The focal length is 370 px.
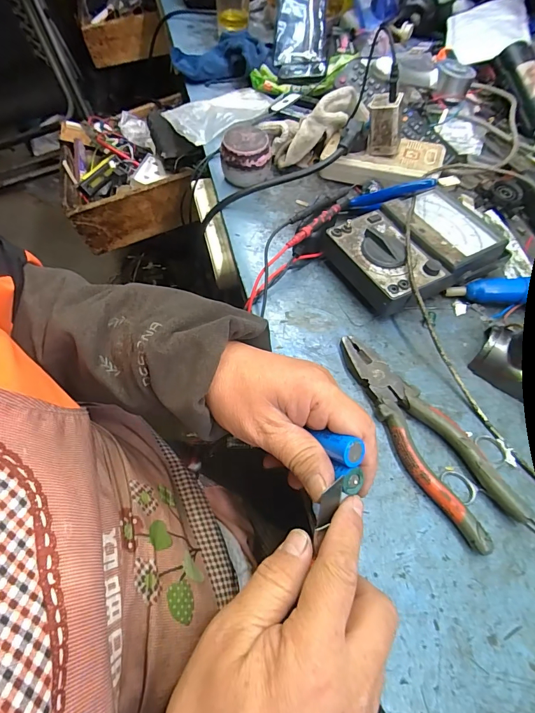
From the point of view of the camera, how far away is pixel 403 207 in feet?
1.34

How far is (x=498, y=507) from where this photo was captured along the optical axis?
29.1 centimetres

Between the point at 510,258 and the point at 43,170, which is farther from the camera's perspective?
the point at 43,170

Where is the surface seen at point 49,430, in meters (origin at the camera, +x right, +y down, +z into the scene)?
(-0.119, 0.040, 0.204)

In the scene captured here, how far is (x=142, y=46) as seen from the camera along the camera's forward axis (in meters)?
1.14

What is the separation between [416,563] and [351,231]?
1.004ft

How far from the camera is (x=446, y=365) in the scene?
352 millimetres

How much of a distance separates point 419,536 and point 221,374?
189 mm

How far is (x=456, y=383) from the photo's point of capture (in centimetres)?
34.7

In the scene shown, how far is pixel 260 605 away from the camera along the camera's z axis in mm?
189

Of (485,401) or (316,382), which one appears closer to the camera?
(316,382)

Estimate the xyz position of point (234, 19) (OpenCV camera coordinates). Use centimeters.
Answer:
(-6.5, -65.8, 73.0)

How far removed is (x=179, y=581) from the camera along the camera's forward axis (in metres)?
0.27

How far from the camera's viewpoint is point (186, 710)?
0.17 metres

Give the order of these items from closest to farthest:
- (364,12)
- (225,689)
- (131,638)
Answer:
(225,689) < (131,638) < (364,12)

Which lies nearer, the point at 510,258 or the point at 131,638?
the point at 131,638

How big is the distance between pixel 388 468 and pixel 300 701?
17.6 cm

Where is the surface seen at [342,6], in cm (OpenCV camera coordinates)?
(15.1, -70.2, 75.1)

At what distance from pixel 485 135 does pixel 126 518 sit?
646 millimetres

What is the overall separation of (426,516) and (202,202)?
18.44 inches

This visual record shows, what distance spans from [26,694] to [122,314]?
0.21m

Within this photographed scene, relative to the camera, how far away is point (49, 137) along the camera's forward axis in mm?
1687

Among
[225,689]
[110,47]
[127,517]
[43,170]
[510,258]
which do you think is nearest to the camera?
[225,689]
